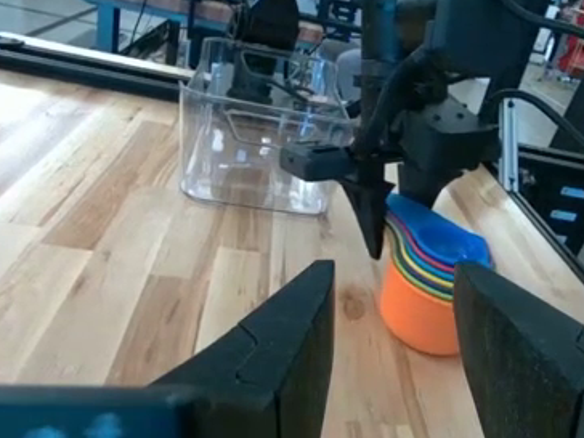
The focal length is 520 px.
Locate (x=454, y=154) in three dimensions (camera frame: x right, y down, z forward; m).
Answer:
(0.110, -0.043, 0.340)

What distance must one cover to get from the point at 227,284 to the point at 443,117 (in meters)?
0.201

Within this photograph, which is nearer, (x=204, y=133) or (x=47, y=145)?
(x=204, y=133)

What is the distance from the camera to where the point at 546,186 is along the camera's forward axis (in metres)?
0.806

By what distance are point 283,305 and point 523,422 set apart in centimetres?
3.9

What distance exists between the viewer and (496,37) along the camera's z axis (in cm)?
30.2

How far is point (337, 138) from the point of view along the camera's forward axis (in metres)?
0.472

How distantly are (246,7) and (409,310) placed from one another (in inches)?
18.67

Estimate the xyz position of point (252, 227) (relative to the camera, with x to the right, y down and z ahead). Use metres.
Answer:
(-0.034, 0.007, 0.485)

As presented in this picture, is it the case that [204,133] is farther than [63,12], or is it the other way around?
[63,12]

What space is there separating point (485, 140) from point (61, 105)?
516 mm

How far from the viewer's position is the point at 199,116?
0.473 meters

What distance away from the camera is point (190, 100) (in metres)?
0.467

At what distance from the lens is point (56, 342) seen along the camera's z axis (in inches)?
12.86

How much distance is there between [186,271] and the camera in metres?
0.407

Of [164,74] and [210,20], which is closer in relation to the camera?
[164,74]

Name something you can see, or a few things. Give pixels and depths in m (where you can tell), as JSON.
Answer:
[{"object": "orange cup", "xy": [419, 308], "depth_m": 0.361}, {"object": "clear basket", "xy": [259, 127]}]

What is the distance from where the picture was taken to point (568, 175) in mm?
799
